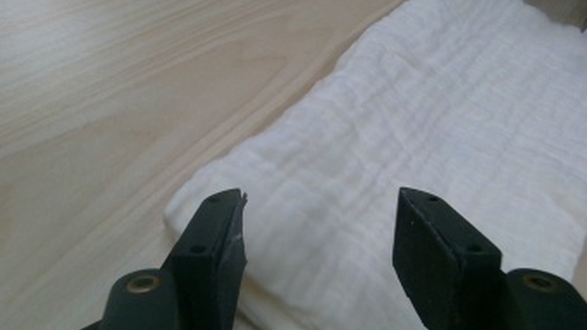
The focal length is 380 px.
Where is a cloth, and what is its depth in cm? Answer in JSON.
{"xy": [455, 152], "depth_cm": 18.4}
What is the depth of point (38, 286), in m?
0.117
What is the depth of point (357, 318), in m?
0.131
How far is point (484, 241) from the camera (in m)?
0.073
